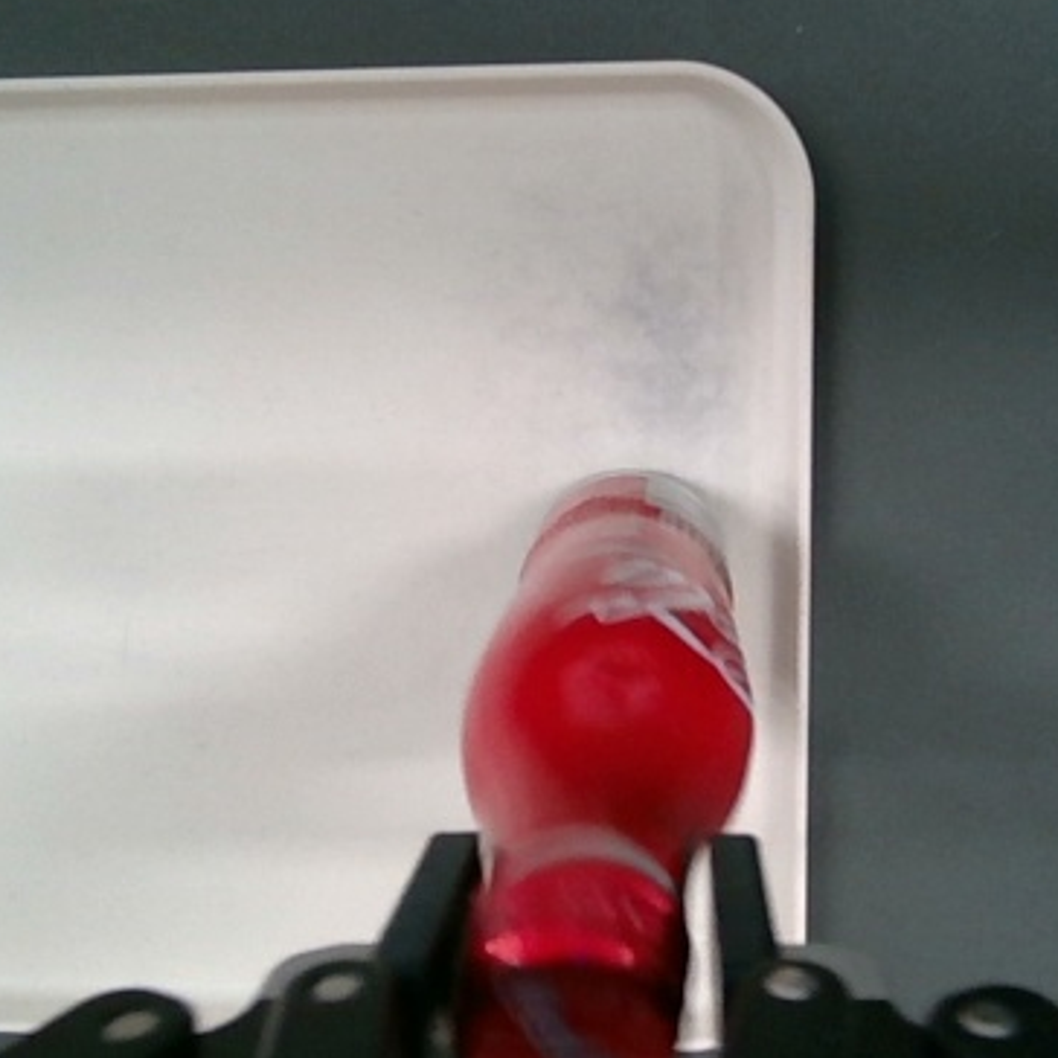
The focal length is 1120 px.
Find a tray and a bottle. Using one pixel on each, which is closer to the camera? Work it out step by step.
Tray: at (152, 411), depth ~ 30.2 cm
Bottle: at (611, 687), depth ~ 17.6 cm
Depths: 17.6 < 30.2
Closer: bottle
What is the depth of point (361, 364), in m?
0.30
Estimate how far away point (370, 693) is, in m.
0.31
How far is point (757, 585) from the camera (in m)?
0.30
